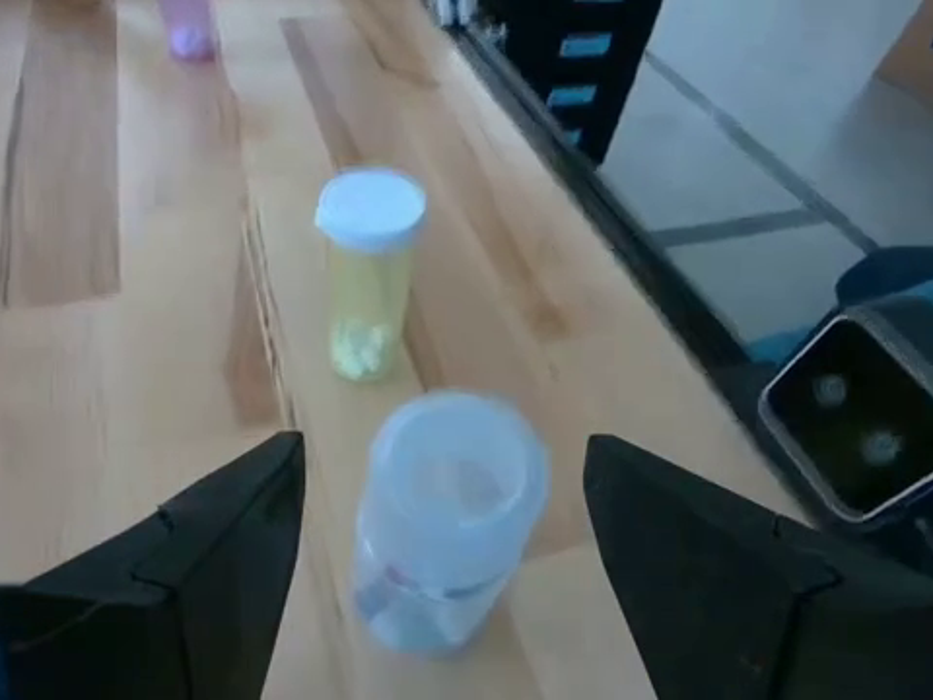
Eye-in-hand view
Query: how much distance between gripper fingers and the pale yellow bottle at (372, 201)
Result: Looks like 3 in.
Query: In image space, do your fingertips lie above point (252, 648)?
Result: Yes.
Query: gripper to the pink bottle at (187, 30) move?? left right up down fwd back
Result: The fingertips need to go 5 in left, 4 in up and 10 in forward.
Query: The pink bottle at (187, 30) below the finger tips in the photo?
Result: No.
